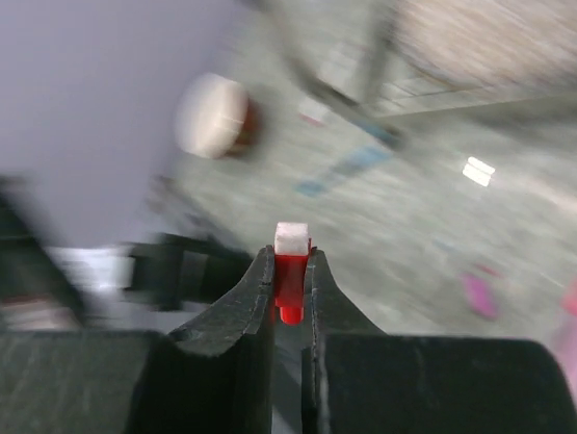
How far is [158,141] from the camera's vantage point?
72.8cm

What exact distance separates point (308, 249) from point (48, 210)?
0.669m

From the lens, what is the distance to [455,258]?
0.366 meters

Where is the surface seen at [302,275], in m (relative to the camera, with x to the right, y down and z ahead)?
(0.004, 0.016, 0.114)

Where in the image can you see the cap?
(291, 274)

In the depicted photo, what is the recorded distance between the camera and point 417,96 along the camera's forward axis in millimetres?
414

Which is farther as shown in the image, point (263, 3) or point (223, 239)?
point (223, 239)

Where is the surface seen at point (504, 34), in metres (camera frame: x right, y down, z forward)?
(0.178, -0.150, 0.322)

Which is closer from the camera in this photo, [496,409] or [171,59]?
[496,409]

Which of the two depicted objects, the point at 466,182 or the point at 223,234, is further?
the point at 223,234

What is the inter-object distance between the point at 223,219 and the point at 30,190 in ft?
0.997

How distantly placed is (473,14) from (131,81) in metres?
0.525

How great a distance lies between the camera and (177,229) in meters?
0.716

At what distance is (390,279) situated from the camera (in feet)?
1.343

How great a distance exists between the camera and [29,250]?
207 mm

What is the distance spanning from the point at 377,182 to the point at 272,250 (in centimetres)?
32.4

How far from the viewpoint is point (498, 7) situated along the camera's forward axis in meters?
0.334

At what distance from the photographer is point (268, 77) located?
62.9 cm
